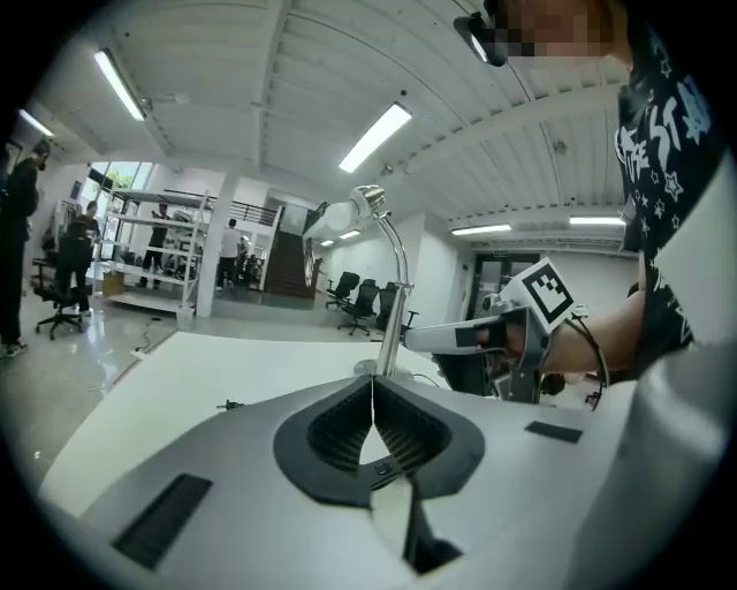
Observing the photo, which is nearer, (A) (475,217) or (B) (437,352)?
(B) (437,352)

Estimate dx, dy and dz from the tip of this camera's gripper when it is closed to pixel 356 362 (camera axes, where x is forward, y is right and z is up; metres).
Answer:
(0.368, -0.047, -0.148)

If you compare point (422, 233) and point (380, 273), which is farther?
point (380, 273)

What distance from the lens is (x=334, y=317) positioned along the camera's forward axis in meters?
3.796

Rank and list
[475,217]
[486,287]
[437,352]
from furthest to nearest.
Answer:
[486,287] > [475,217] > [437,352]

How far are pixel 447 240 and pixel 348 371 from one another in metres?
4.193

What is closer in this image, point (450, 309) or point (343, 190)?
point (343, 190)

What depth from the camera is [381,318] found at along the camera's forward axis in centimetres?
285.7

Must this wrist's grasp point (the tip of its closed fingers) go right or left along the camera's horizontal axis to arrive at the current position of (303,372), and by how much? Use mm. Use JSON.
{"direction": "left", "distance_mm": 160}

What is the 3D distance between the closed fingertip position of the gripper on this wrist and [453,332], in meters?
0.096

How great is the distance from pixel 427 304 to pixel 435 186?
92.78 inches

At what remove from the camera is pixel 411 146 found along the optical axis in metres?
1.838

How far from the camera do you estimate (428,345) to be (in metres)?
0.175

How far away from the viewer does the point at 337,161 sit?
2.374 metres

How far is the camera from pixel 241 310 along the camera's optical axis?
2.782 m

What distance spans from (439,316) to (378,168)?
3.303 m

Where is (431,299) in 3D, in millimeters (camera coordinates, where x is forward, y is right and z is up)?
(3726, 1357, -150)

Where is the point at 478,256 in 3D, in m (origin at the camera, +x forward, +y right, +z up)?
(4.304, 2.995, 0.993)

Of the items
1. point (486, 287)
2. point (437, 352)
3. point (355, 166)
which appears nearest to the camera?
point (437, 352)

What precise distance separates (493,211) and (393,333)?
3712 mm

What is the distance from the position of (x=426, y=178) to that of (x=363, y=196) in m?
2.848

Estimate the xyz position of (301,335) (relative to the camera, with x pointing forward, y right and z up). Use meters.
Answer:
(2.738, -1.144, -0.727)

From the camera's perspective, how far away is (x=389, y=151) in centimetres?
200.2

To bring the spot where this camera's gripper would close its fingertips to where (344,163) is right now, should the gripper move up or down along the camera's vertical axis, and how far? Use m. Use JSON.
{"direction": "up", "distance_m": 1.698}

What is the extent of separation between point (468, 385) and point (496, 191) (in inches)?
128.73

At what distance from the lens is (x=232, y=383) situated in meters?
0.251

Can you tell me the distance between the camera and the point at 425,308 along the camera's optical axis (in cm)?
366.9
